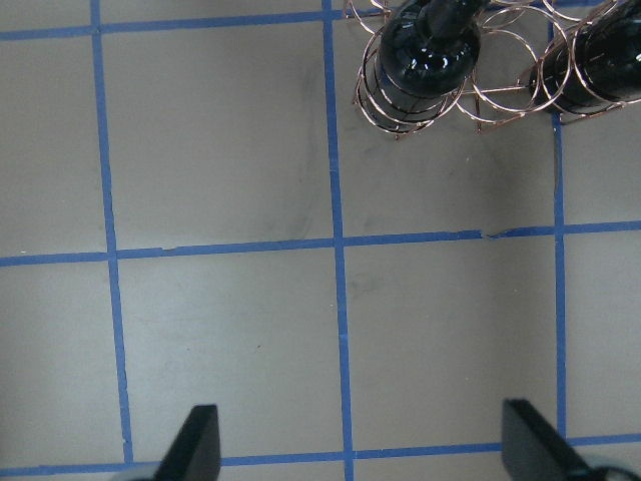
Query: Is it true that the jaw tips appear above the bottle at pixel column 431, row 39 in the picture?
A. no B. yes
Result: A.
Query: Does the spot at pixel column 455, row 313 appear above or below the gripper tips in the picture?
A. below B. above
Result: B.
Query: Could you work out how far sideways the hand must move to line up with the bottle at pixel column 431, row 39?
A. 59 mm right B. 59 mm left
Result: A.
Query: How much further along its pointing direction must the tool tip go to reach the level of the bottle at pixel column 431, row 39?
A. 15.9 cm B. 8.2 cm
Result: A.
